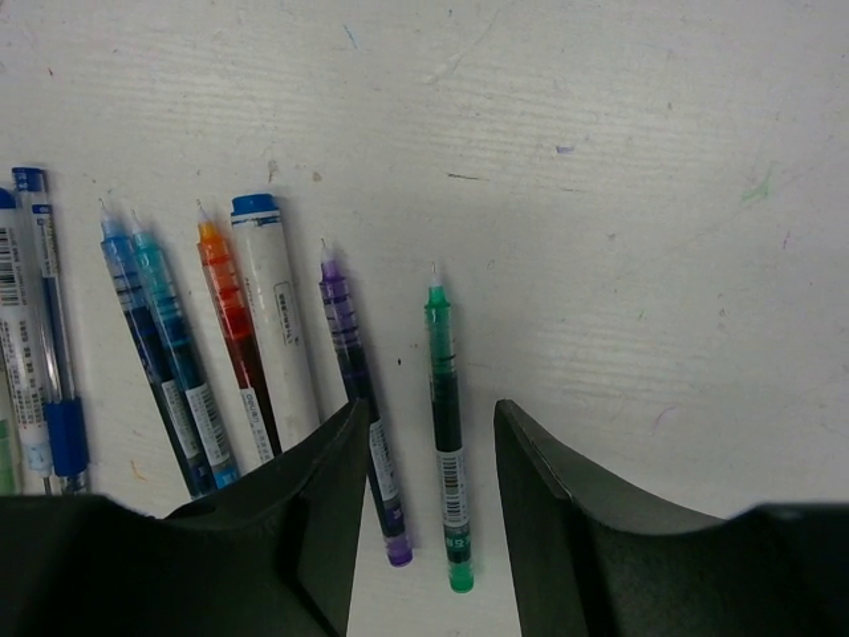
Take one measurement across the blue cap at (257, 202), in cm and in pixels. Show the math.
Actual size ≈ 1.2 cm
Opposite edges: (234, 206), (273, 201)
Size in the image = √((273 − 234)² + (206 − 201)²) = 39 px
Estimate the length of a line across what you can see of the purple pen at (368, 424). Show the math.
Actual size ≈ 12.0 cm
Opposite edges: (322, 245), (405, 565)
Size in the image = √((405 − 322)² + (565 − 245)²) = 331 px
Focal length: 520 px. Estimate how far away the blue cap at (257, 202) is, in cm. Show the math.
Depth = focal length × actual size ÷ size in the image = 520 × 1.2 ÷ 39 = 16.0 cm
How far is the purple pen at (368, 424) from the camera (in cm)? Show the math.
Depth = focal length × actual size ÷ size in the image = 520 × 12.0 ÷ 331 = 18.9 cm
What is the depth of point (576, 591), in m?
0.066
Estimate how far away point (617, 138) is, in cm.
16.0
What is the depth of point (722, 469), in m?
0.183
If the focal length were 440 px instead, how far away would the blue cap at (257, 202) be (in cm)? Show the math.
Depth = focal length × actual size ÷ size in the image = 440 × 1.2 ÷ 39 = 13.5 cm
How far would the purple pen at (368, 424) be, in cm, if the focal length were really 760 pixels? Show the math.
Depth = focal length × actual size ÷ size in the image = 760 × 12.0 ÷ 331 = 27.6 cm
